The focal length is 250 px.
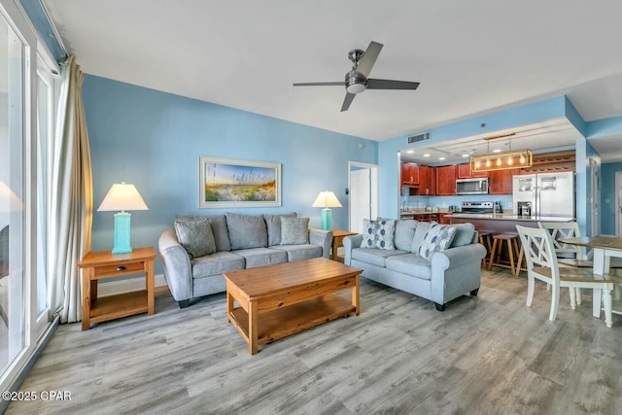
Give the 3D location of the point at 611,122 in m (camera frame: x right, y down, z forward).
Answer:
(5.17, -1.45, 4.29)

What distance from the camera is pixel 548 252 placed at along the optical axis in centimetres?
246

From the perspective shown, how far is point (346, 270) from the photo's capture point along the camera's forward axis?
2.54m

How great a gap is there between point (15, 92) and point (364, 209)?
18.3 ft

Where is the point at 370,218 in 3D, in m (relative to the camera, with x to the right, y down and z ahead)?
(1.42, 0.25, 5.95)

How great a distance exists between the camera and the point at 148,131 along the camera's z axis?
129 inches

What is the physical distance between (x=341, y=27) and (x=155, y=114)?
2649 mm

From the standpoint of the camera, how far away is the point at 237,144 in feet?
13.2

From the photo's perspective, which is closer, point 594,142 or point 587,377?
point 587,377

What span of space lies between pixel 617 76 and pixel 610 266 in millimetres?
2202

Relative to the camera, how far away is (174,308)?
108 inches

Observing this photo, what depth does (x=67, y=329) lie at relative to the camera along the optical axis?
7.39 ft

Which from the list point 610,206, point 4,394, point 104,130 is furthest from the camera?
point 610,206

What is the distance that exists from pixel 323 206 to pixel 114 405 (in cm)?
365

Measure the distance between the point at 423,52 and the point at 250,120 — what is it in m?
2.69

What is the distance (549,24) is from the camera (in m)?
2.07

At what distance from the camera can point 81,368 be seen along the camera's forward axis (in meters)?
1.74

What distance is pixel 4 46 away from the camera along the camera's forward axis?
1.60 meters

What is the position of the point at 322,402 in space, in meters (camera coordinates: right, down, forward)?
(0.06, 1.14, 1.45)

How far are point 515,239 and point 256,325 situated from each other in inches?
172

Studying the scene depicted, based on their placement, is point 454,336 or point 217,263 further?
point 217,263

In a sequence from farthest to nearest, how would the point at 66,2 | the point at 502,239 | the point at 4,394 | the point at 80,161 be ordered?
1. the point at 502,239
2. the point at 80,161
3. the point at 66,2
4. the point at 4,394

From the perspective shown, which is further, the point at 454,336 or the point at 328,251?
the point at 328,251
